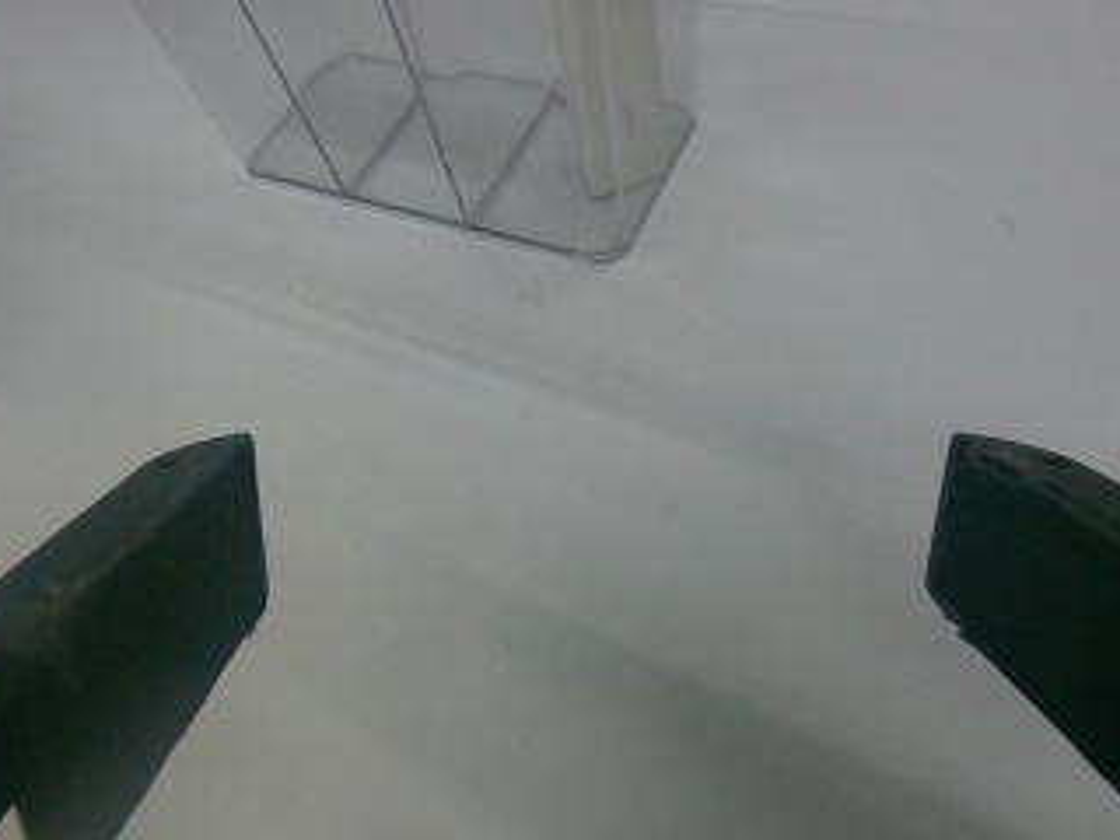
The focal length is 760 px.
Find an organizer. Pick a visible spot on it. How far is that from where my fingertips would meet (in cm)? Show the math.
Where the fingertips would meet: pixel (583, 463), depth ≈ 11.2 cm
Organizer: pixel (484, 113), depth ≈ 16.0 cm
Ahead = object depth - fingertip depth = 16.0 - 11.2 = 4.8 cm
Right of the fingertips ≈ -1.7 cm
Down from the fingertips ≈ -7.1 cm
Distance = √(ahead² + right² + down²) = √(4.8² + (-1.7)² + (-7.1)²) = 8.7 cm
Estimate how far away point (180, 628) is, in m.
0.075
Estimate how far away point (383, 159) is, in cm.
19.2
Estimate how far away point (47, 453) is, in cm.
19.5
